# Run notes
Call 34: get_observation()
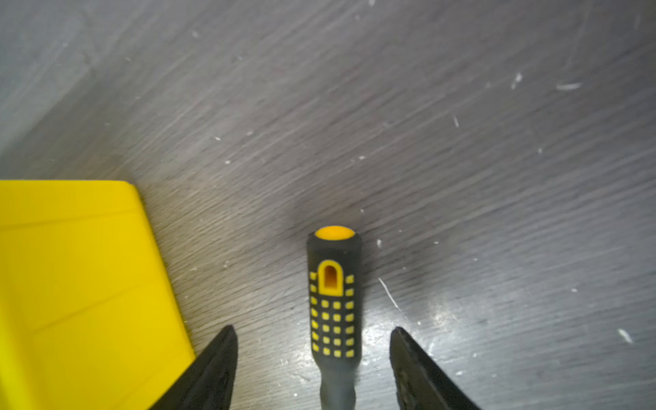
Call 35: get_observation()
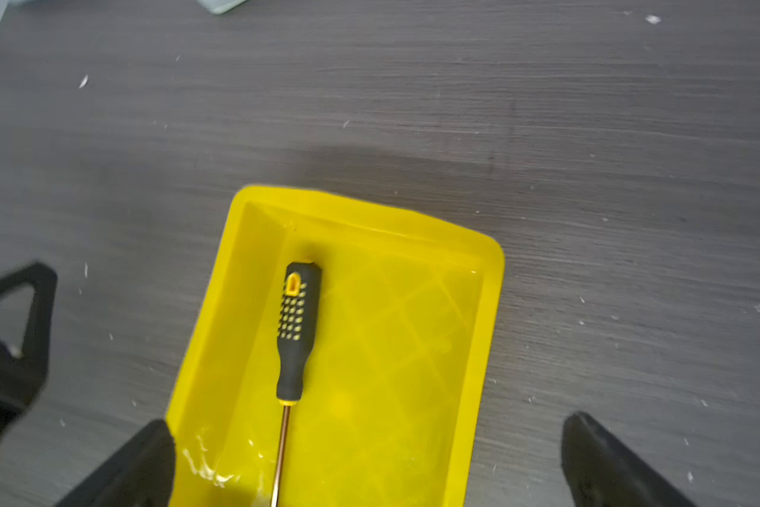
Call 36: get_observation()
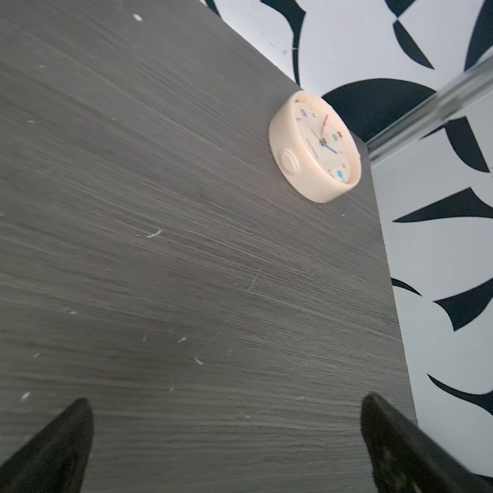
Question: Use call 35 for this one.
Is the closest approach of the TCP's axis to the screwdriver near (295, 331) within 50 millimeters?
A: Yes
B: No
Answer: B

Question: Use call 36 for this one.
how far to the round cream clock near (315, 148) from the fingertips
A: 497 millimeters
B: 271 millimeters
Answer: B

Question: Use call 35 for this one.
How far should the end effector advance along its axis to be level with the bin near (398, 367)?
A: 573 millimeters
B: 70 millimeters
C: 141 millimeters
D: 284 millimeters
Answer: C

